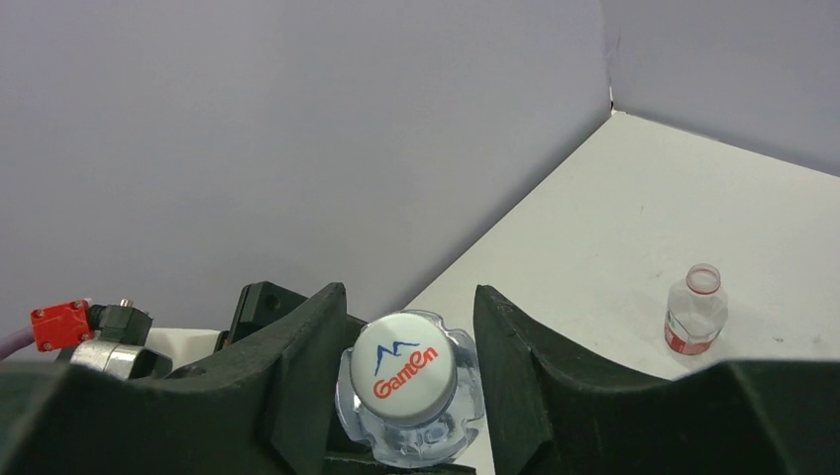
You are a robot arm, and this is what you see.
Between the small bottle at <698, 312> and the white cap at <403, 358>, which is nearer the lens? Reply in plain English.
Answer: Depth-wise, of the white cap at <403, 358> and the small bottle at <698, 312>, the nearer is the white cap.
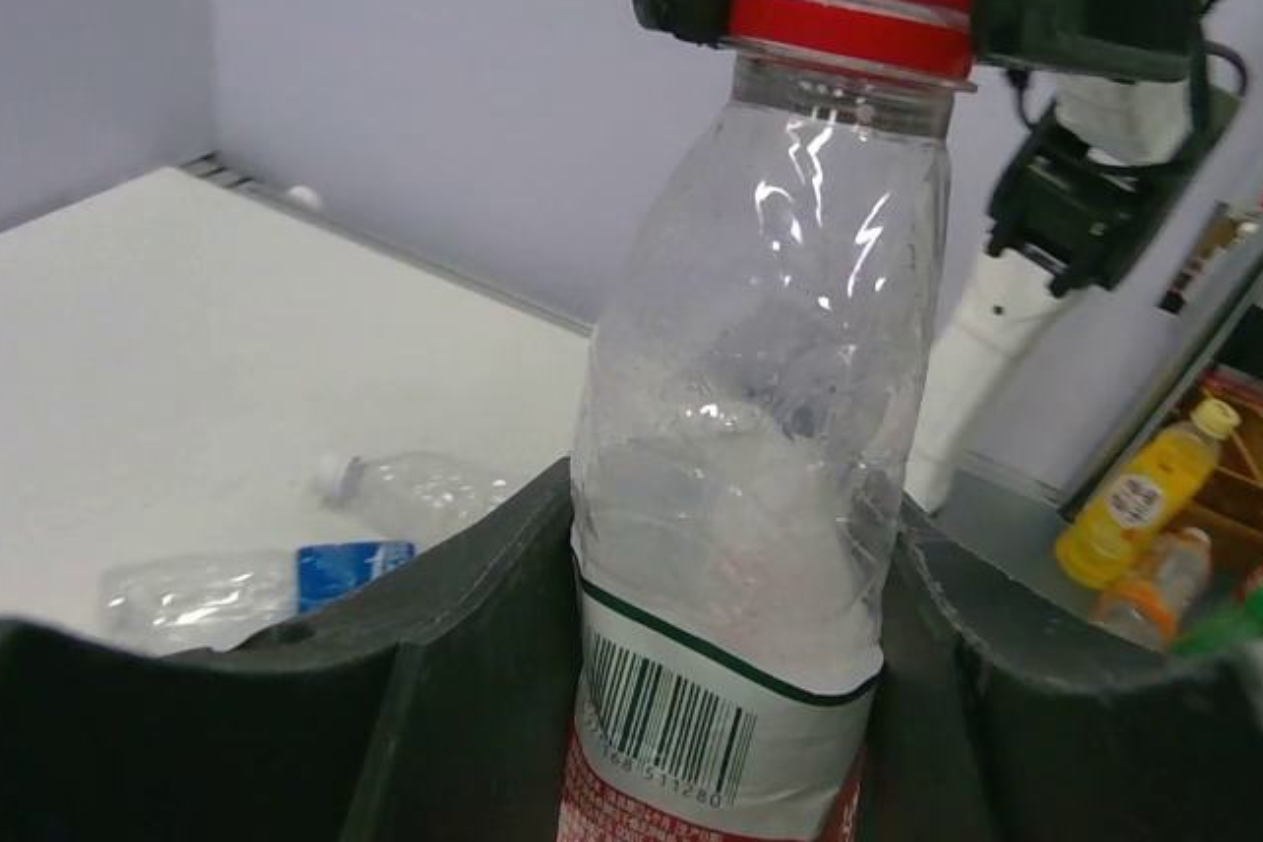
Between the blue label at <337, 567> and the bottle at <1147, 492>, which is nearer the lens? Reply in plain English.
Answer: Depth-wise, of the bottle at <1147, 492> and the blue label at <337, 567>, the nearer is the blue label.
